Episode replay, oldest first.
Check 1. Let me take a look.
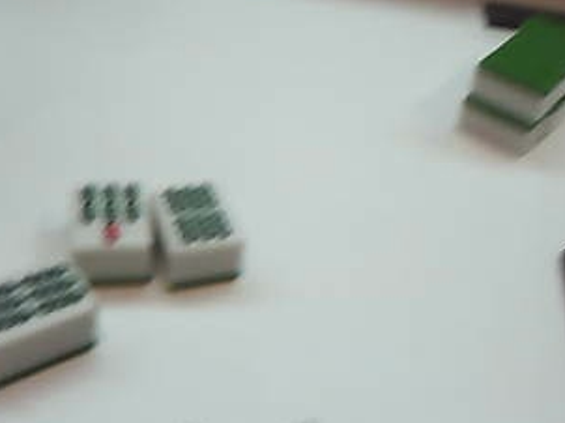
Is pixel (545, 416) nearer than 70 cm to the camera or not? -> Yes.
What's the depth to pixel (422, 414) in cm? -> 34.0
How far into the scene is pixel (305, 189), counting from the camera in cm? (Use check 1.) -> 44.7
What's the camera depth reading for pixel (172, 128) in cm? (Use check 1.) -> 48.0
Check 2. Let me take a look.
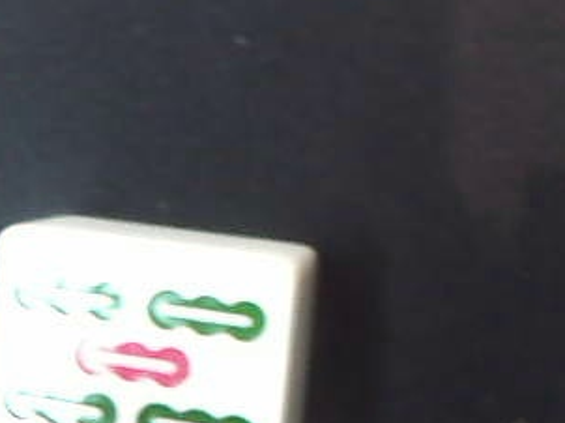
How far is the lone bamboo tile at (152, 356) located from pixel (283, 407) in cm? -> 2.0
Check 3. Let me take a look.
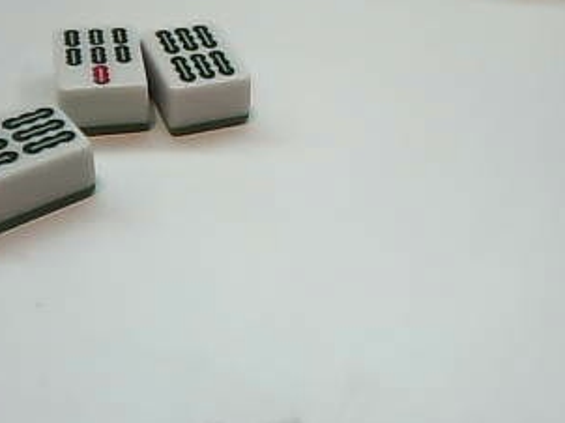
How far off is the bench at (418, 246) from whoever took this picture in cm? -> 29.8
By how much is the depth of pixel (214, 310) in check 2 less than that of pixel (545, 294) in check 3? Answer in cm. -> 16.0
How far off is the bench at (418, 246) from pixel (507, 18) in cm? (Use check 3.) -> 18.1
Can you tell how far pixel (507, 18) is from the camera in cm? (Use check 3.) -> 42.4
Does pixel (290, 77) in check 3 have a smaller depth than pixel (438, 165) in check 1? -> Yes.
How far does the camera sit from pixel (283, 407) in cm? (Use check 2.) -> 12.4
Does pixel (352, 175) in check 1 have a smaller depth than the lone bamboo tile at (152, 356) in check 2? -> No.
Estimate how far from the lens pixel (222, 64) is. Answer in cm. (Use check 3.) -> 33.4
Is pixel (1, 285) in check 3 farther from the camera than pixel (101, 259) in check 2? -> Yes.
